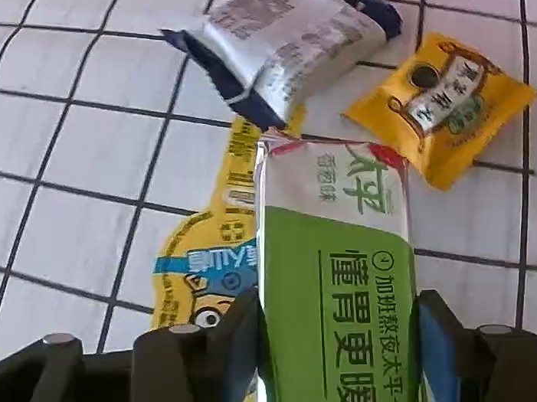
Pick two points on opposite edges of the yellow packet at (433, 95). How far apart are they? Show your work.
Actual span ≈ 4.1 cm
Endpoints: (401, 65), (485, 145)
Apparent span = √((485 − 401)² + (145 − 65)²) = 116 px
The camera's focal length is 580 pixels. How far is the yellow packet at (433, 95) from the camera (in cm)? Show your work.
Distance from the camera = focal length × actual span / apparent span = 580 × 4.1 / 116 = 20.5 cm
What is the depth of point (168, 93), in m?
0.223
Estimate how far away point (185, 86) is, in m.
0.225
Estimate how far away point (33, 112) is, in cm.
21.9
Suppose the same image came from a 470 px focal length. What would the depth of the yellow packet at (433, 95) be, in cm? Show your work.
Distance from the camera = focal length × actual span / apparent span = 470 × 4.1 / 116 = 16.6 cm
